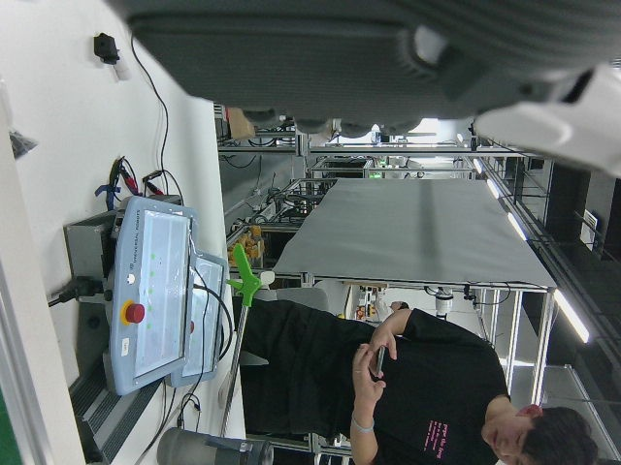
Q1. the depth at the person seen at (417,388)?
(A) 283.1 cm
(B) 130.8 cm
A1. B

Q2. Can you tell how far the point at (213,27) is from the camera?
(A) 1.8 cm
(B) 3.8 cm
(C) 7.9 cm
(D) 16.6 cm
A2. C

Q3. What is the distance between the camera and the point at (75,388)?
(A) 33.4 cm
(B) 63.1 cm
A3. B

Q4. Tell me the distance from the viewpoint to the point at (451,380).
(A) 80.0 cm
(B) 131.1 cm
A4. B

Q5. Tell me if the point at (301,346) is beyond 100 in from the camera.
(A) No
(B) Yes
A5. A

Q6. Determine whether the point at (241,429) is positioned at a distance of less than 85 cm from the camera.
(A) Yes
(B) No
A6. B

